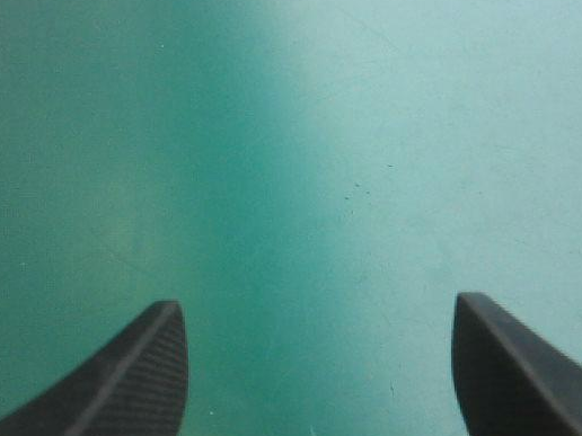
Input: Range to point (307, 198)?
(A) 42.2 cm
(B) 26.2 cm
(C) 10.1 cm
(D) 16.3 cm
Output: A
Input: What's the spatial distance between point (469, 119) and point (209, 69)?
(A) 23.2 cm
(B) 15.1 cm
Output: A
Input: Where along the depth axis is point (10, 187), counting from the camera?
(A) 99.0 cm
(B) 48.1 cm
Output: B
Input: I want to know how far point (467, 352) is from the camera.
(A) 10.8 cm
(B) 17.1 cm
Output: A
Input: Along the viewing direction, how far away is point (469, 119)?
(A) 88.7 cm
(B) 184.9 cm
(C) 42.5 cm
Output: C
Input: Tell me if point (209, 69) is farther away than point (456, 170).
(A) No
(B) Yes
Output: B
